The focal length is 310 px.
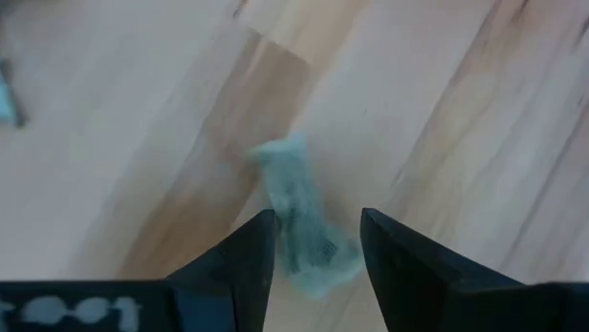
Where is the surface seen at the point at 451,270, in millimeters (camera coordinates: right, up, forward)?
(32, -22, 63)

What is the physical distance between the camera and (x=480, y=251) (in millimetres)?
119

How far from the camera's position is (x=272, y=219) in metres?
0.096

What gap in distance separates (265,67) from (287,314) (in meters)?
0.091

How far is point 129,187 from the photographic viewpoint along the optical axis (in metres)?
0.109

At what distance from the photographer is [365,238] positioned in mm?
99

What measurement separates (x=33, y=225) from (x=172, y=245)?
0.048 meters

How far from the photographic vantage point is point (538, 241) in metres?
0.121

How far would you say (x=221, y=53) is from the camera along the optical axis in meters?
0.113

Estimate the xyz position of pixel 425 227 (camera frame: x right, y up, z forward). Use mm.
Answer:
(50, -23, 117)

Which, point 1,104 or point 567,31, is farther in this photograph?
point 567,31

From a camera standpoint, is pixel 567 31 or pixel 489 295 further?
pixel 567 31

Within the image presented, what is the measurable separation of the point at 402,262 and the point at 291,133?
0.060 m

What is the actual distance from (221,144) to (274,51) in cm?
4.0

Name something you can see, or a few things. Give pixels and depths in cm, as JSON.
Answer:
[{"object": "crumpled pale green Stevia packet", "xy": [300, 228], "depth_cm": 11.1}]

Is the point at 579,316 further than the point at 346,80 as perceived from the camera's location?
No

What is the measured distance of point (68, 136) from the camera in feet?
0.353

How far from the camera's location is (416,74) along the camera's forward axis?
0.389 ft
